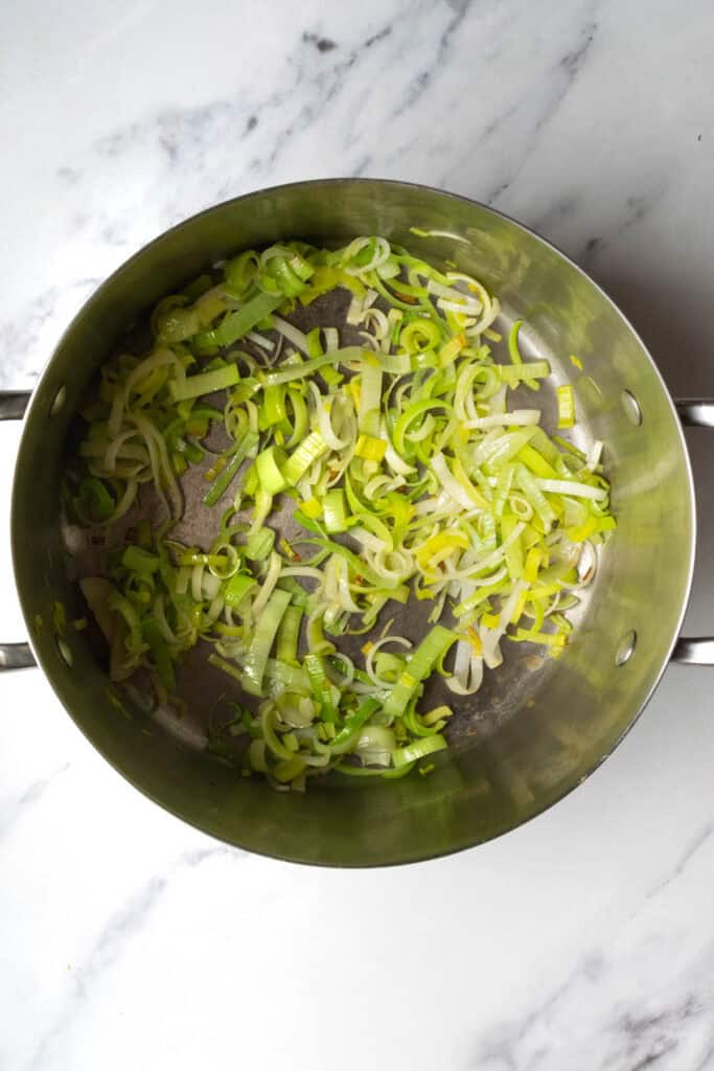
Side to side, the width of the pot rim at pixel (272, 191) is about 25.0 cm.
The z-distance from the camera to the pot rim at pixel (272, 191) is 52.1 cm.
